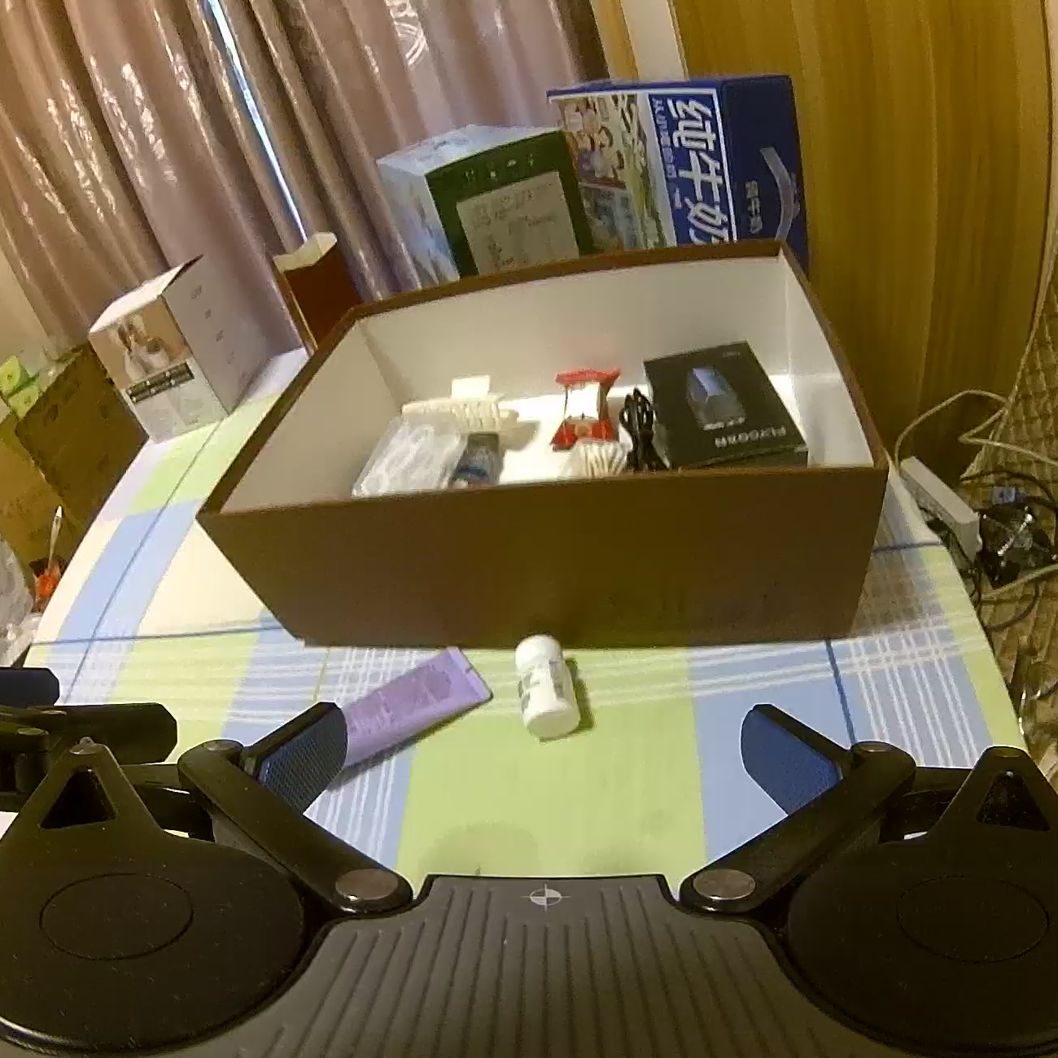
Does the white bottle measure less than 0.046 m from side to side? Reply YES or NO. YES
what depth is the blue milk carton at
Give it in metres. approx. 0.445 m
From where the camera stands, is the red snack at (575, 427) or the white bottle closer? the white bottle
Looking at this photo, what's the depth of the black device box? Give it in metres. approx. 0.358 m
